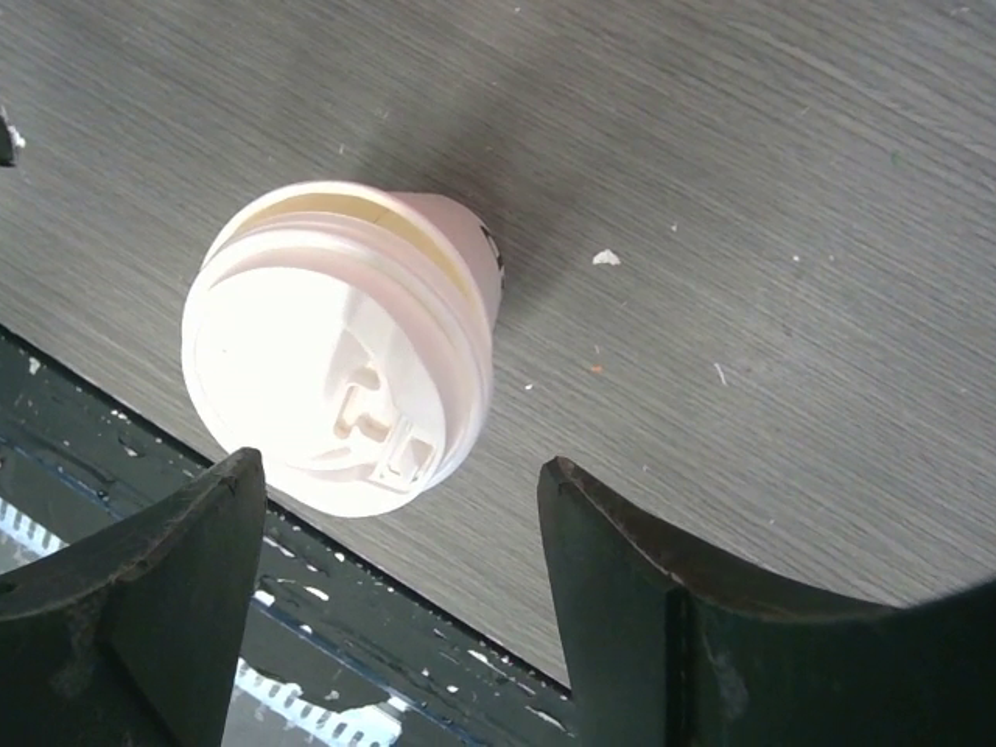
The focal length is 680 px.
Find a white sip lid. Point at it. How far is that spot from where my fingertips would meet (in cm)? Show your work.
Where the fingertips would meet: at (399, 464), depth ~ 14.9 cm
White sip lid: at (327, 369), depth ~ 17.2 cm
Ahead = object depth - fingertip depth = 17.2 - 14.9 = 2.3 cm
Right of the fingertips ~ -1.9 cm
Down from the fingertips ~ -2.1 cm
Total distance = sqrt(ahead**2 + right**2 + down**2) = sqrt(2.3**2 + (-1.9)**2 + (-2.1)**2) = 3.6 cm
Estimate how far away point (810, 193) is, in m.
0.238
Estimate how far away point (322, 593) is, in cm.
36.4
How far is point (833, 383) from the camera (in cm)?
25.8
